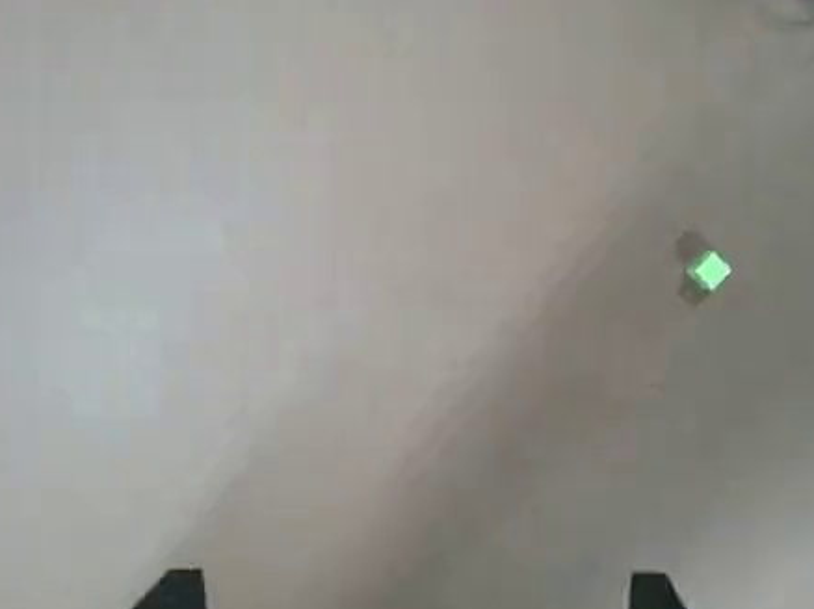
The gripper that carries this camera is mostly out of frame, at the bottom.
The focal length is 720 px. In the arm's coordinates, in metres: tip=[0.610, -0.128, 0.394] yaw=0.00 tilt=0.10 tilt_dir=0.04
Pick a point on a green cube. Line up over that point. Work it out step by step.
Green cube: at (707, 275)
Where the gripper would land: (408, 353)
Gap right in the picture ~ 0.220 m
Gap up in the picture ~ 0.058 m
Picture right, in the arm's axes = (cos(yaw), sin(yaw)) = (cos(0.00), sin(0.00)) = (1.000, 0.000)
Picture up, in the arm's axes = (-sin(yaw), cos(yaw)) = (0.000, 1.000)
Move = gap right * picture right + gap up * picture up = 0.220 * (1.000, 0.000) + 0.058 * (0.000, 1.000) = (0.220, 0.058) m
Target = tip + move = (0.610, -0.128) + (0.220, 0.058) = (0.830, -0.070) m
Length of the move = sqrt(0.220**2 + 0.058**2) = 0.228 m
Lined up before moving (within 0.02 m)? 0.228 >= 0.02, so no
